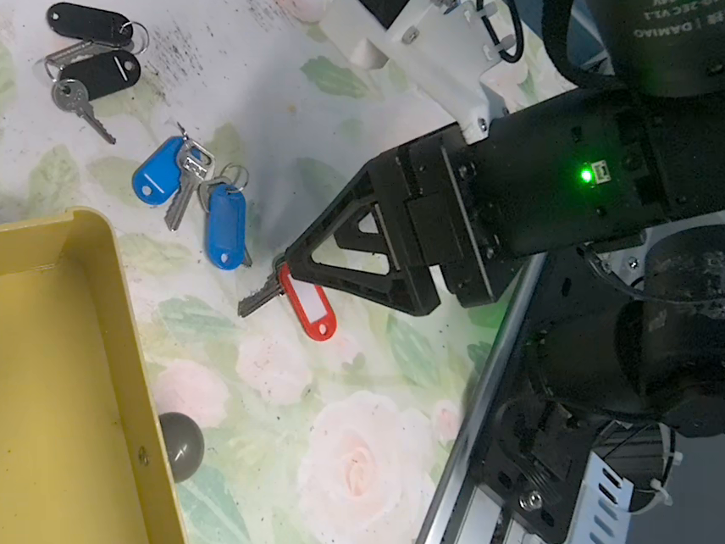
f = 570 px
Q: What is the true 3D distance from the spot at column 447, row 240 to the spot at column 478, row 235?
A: 0.5 inches
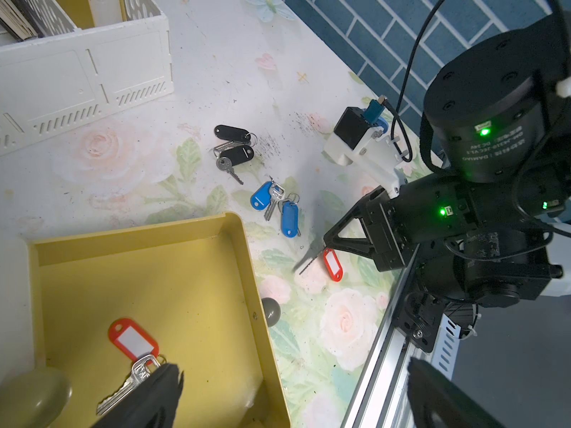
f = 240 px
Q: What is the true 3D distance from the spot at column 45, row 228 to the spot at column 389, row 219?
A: 12.7 inches
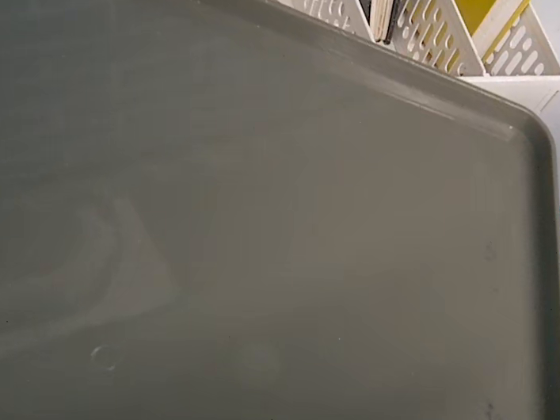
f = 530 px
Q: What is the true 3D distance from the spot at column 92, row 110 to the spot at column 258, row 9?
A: 2.0 inches
